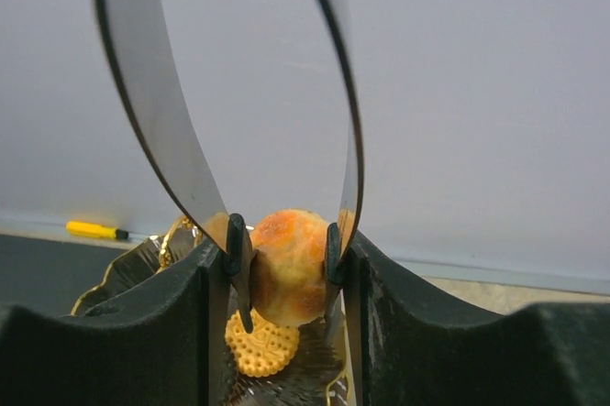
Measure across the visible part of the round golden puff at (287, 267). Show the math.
Physical size ~ 4.1 cm
Edges: (285, 325), (290, 209)
Apparent size = sqrt((290 - 285)**2 + (325 - 209)**2) = 116 px
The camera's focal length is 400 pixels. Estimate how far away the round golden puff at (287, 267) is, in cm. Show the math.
Distance from the camera = focal length * physical size / apparent size = 400 * 4.1 / 116 = 14.1 cm
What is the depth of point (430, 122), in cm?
41.3
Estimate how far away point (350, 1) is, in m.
0.335
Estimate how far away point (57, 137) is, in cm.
49.1
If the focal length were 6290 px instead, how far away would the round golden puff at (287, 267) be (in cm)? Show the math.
Distance from the camera = focal length * physical size / apparent size = 6290 * 4.1 / 116 = 222.3 cm
